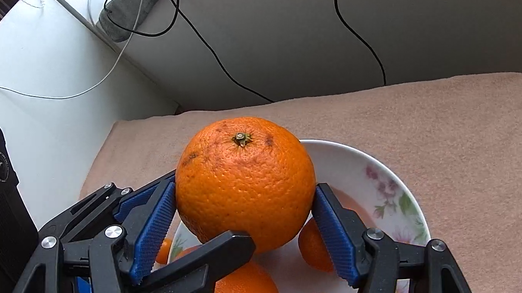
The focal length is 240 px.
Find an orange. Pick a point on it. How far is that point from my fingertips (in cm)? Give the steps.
Where the fingertips would meet: pixel (243, 189), depth ~ 12.9 cm
Orange: pixel (245, 173), depth ~ 9.5 cm
Ahead = object depth - fingertip depth = 9.5 - 12.9 = -3.4 cm
Right of the fingertips ~ 0.0 cm
Down from the fingertips ~ -1.6 cm
Total distance = sqrt(ahead**2 + right**2 + down**2) = sqrt((-3.4)**2 + 0.0**2 + (-1.6)**2) = 3.8 cm
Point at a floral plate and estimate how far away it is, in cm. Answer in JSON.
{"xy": [366, 187], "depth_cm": 11.9}
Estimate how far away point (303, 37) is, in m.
0.31
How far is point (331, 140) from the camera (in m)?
0.18
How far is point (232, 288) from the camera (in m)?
0.10
